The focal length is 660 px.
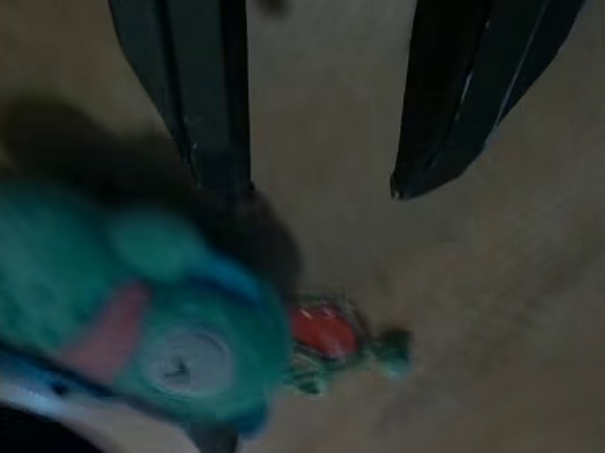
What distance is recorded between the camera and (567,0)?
0.072m

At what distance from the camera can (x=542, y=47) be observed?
0.077 m

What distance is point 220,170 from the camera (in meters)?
0.093

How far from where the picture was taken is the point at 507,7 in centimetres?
7.2

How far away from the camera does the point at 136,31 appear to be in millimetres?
74

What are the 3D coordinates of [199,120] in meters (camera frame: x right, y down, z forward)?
(-0.013, -0.014, 0.085)

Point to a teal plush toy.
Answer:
[115, 294]

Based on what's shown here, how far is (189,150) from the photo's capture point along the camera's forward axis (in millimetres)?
90

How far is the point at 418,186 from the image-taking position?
0.334 feet

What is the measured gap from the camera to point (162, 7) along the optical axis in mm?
72
